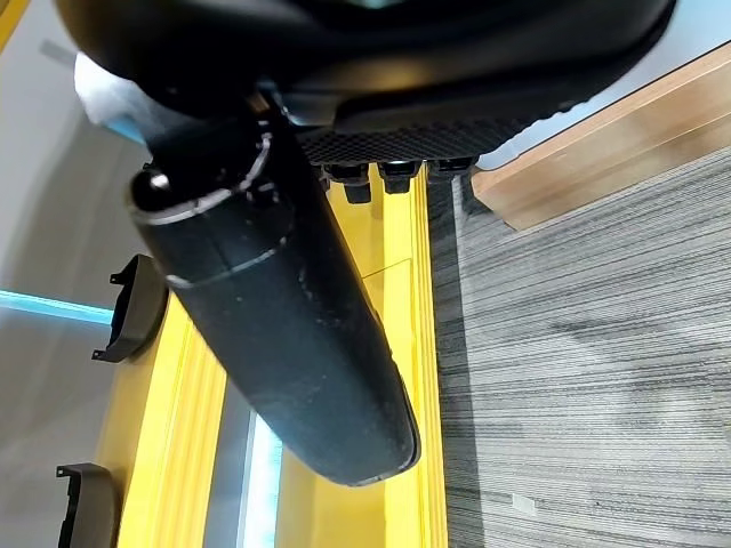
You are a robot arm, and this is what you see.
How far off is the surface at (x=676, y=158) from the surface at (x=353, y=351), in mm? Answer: 724 mm
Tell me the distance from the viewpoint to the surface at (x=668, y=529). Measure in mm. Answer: 485 mm
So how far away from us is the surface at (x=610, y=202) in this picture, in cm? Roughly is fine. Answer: 66 cm
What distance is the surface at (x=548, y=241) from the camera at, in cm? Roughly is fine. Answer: 74 cm
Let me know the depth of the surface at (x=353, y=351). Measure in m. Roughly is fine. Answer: 0.08 m
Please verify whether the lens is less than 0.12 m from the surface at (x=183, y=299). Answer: yes
